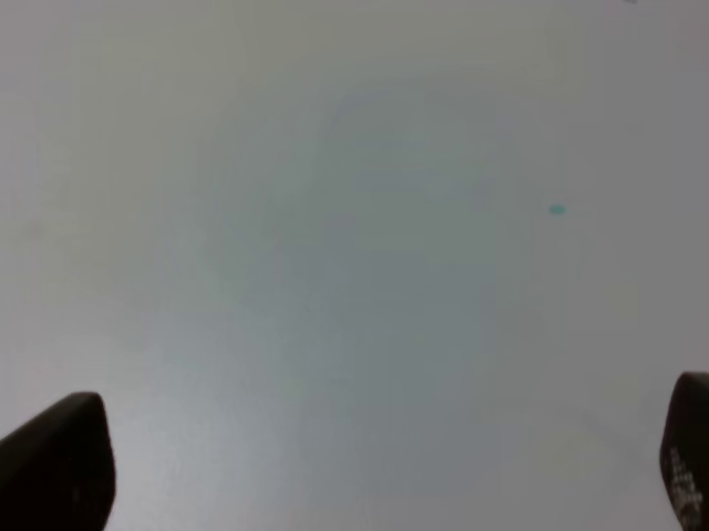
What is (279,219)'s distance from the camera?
426mm

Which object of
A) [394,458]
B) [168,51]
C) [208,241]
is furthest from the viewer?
[168,51]

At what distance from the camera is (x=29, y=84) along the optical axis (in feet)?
1.753

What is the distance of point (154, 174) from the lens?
0.462 m

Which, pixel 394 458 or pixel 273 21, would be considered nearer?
pixel 394 458

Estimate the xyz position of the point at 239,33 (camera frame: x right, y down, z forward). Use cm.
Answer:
(-8.9, -18.1, 53.6)

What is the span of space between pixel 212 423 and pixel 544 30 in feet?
1.172

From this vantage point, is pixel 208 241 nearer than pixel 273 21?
Yes

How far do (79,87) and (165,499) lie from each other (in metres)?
0.336

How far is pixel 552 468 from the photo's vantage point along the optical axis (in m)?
0.320

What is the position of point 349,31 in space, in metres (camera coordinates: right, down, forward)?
(-0.003, -0.178, 0.520)

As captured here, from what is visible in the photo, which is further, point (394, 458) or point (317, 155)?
point (317, 155)

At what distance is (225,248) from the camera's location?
41.8 centimetres

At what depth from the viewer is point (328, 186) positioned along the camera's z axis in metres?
0.436

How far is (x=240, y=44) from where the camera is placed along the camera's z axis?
1.731 ft

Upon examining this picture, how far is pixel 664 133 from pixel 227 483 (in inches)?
13.05

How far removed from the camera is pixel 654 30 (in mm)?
477

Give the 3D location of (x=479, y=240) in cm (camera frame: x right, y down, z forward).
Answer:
(7.4, -1.3, 39.7)

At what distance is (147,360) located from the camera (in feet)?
1.250

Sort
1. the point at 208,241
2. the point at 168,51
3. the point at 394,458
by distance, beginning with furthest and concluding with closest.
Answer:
1. the point at 168,51
2. the point at 208,241
3. the point at 394,458

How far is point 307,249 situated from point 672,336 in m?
0.207

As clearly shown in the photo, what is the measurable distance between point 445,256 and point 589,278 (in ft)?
0.262

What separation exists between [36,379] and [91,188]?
0.141 meters
